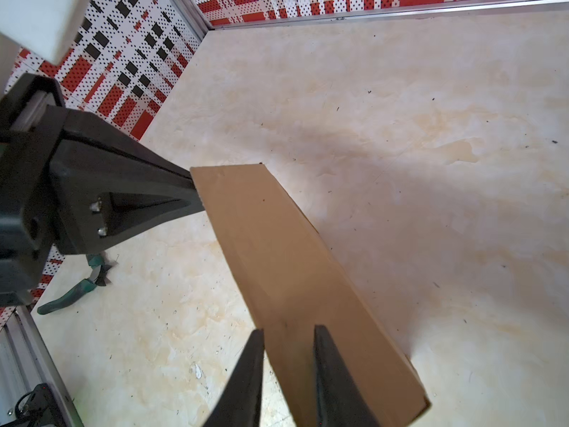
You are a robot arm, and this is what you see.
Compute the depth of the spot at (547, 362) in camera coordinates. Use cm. approximately 18.6 centimetres
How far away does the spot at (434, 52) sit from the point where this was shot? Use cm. approximately 31.8 centimetres
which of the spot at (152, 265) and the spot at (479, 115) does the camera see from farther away the spot at (152, 265)
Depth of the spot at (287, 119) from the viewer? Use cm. approximately 38.4 centimetres
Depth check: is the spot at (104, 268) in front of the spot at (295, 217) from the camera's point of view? nope
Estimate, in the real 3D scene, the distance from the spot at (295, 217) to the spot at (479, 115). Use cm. approximately 27.1 centimetres
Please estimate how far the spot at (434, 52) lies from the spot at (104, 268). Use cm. approximately 60.9 centimetres
